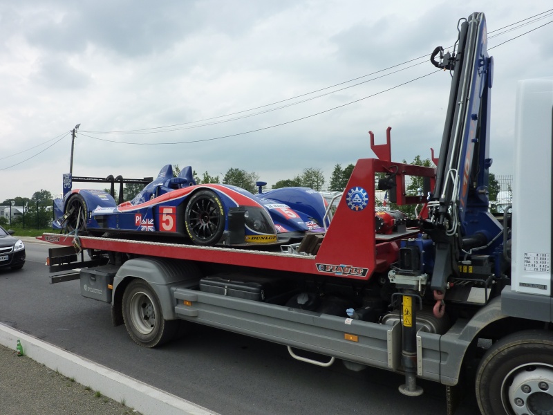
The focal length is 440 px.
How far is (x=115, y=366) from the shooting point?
16.4 feet

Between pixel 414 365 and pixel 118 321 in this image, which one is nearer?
pixel 414 365

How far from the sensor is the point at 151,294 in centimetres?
551

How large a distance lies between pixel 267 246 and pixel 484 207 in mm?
2330

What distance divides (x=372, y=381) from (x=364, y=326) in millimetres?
1152

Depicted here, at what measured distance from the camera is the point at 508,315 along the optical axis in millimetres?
3023

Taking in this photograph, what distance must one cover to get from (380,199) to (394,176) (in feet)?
5.37

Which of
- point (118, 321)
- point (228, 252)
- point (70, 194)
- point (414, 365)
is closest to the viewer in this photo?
point (414, 365)

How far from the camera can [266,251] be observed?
4676 millimetres

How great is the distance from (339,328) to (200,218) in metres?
2.39

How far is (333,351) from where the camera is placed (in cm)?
383

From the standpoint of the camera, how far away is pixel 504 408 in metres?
3.07

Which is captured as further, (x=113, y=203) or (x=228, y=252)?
(x=113, y=203)

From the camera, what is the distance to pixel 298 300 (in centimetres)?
441

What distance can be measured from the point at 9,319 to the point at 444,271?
271 inches

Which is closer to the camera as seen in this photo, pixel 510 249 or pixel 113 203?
pixel 510 249

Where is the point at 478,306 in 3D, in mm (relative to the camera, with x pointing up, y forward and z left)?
(-811, 3613, -1652)

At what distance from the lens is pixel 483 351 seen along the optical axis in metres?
3.80

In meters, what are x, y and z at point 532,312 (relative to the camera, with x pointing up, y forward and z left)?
(-0.69, 2.91, -1.68)

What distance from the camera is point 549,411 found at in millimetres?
2887

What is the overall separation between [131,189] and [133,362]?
426 centimetres

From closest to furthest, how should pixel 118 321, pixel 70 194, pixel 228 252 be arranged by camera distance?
pixel 228 252, pixel 118 321, pixel 70 194

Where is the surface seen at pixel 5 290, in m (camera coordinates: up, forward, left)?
(-1.79, 9.48, 5.80)
